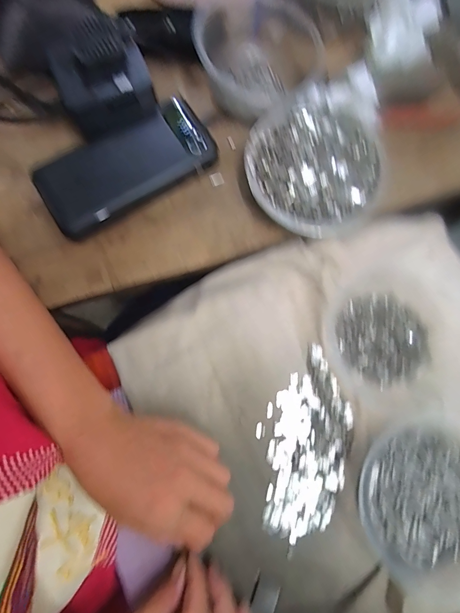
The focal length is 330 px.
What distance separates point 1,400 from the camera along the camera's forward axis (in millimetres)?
205

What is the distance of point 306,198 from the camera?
29.1 centimetres

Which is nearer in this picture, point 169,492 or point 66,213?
point 169,492

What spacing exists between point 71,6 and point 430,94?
0.344 m

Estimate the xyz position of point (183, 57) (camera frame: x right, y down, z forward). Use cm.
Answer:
(-4.8, -25.4, 33.4)

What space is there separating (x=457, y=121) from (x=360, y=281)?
0.615 feet

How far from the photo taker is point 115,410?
25.0cm

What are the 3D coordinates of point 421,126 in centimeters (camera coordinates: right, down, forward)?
(18.8, -17.7, 32.2)

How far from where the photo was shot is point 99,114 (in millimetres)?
285

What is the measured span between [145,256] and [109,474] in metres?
0.174

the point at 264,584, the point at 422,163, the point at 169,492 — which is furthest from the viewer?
the point at 422,163

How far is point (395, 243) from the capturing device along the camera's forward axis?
0.335m

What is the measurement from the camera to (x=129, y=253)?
0.294 meters

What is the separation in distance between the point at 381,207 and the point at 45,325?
0.312 metres

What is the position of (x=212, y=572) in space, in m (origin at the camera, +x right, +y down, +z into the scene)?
(-0.013, 0.201, 0.247)

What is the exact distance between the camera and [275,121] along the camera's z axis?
29.7 centimetres

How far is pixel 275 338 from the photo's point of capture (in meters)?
0.305

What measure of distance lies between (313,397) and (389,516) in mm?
103

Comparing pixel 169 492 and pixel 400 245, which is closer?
pixel 169 492

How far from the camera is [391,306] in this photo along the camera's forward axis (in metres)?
0.316

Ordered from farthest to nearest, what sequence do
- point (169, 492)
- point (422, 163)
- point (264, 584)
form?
point (422, 163) → point (264, 584) → point (169, 492)
